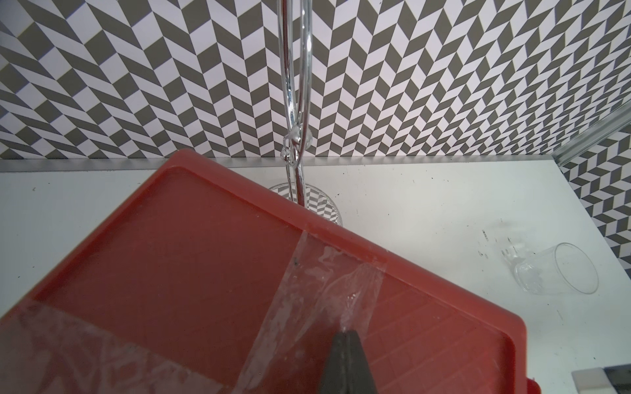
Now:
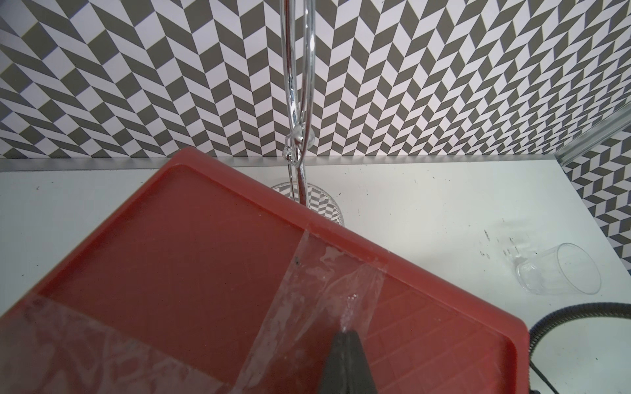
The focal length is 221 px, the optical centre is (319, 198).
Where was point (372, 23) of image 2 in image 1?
[370, 24]
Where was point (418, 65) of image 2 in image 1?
[416, 66]
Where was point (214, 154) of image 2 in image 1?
[212, 155]
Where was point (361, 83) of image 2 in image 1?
[359, 83]
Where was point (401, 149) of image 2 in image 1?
[400, 149]
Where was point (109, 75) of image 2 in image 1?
[106, 75]
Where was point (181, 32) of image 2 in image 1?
[179, 32]
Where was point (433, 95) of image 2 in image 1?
[431, 95]
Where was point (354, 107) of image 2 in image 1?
[352, 108]
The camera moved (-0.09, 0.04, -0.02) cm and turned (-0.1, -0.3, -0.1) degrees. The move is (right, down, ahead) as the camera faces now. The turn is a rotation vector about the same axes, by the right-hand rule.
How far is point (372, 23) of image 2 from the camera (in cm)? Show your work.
Match in image 1: (370, 24)
Lens distortion: small, but non-square pixels can throw off triangulation
Depth by eye ≈ 27.6 cm
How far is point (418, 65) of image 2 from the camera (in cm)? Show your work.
Match in image 1: (416, 66)
Lens distortion: small, but non-square pixels can throw off triangulation
Depth by eye ≈ 33.4 cm
